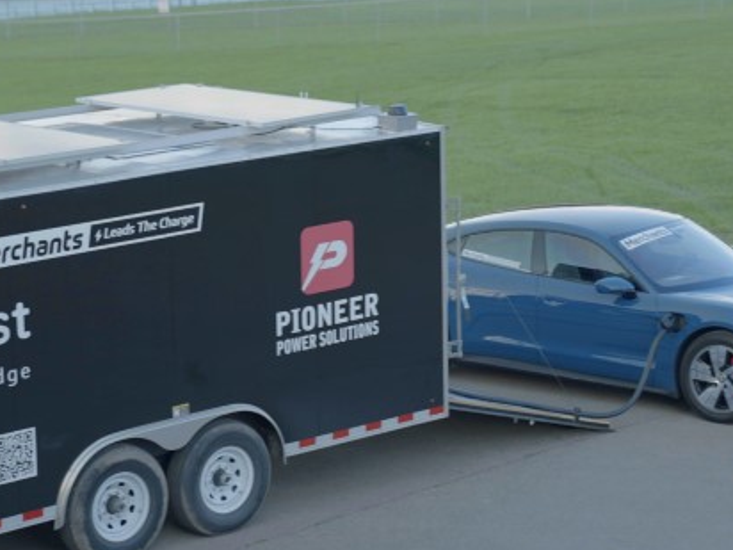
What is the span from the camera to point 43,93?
122 feet

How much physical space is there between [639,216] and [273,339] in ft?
14.2

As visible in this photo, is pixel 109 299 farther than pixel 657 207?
No

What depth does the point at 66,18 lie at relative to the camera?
5085 cm

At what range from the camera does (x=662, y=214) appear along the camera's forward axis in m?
13.8

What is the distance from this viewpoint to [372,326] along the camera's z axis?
11.0 m

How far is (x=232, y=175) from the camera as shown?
399 inches

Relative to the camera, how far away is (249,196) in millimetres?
10225

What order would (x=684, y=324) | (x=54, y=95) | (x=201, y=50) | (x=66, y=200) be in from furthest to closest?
(x=201, y=50)
(x=54, y=95)
(x=684, y=324)
(x=66, y=200)

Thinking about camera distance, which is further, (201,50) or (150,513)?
(201,50)

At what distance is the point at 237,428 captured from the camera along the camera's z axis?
33.9ft

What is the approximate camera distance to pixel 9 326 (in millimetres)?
9256

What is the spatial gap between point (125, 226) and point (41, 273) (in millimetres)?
576

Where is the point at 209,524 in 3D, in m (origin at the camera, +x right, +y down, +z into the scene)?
(-0.93, 1.47, 10.31)

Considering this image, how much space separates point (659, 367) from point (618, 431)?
68 cm

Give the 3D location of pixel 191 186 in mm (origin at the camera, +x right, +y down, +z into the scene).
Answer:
(-995, -505, 9954)

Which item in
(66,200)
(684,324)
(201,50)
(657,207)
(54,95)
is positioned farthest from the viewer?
(201,50)

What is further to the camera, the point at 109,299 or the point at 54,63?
the point at 54,63

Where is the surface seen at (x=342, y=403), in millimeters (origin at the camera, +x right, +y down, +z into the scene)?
(-149, 797, 10871)

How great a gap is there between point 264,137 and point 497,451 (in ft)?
9.60

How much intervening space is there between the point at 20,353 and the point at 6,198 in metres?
0.83

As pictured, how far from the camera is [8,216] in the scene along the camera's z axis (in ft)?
30.1

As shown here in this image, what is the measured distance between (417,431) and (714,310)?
2313 mm
